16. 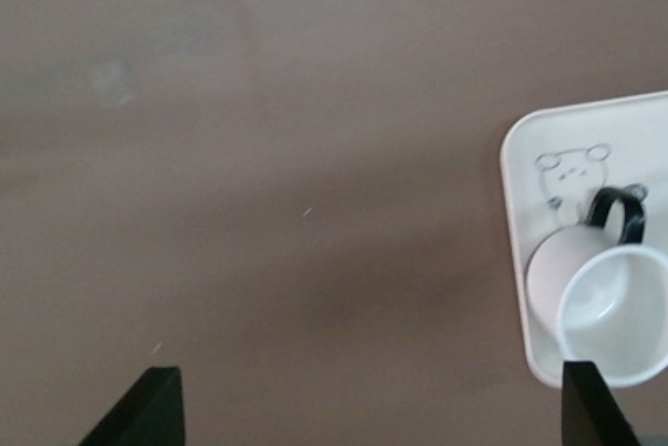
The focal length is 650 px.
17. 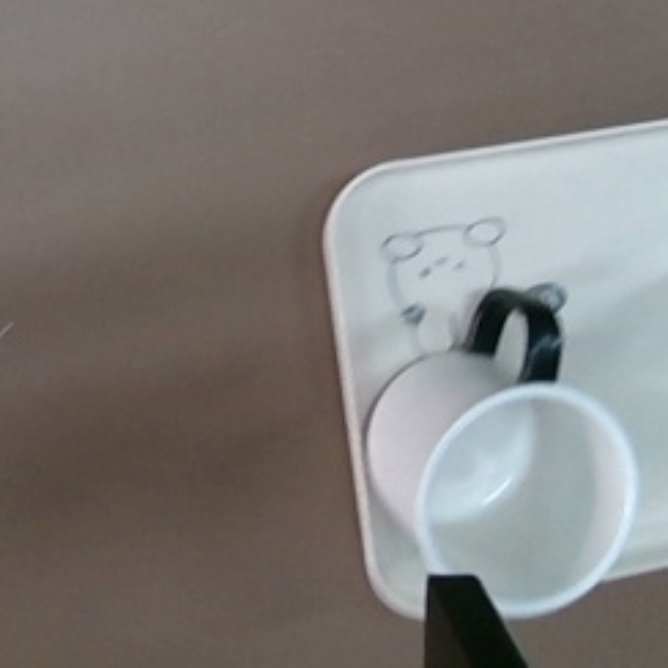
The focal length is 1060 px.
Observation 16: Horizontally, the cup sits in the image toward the right.
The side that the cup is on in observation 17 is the right.
